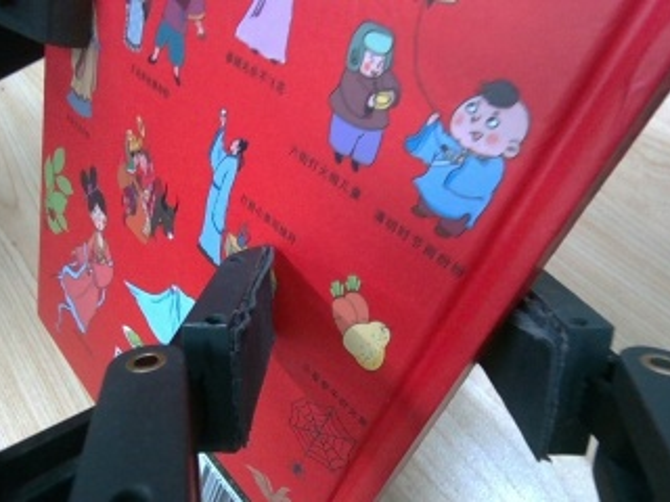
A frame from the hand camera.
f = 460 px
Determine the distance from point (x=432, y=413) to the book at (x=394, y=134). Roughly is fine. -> ~49 mm
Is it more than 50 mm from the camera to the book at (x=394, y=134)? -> yes
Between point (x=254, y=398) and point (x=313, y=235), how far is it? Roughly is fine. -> Roughly 31 mm.
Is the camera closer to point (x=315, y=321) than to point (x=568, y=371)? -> no
